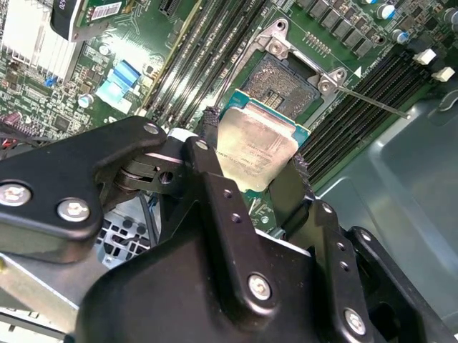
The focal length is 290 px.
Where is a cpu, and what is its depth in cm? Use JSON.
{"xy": [254, 132], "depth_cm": 14.0}
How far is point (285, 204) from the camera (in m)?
0.140
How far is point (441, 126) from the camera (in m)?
0.191
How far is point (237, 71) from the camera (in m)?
0.204
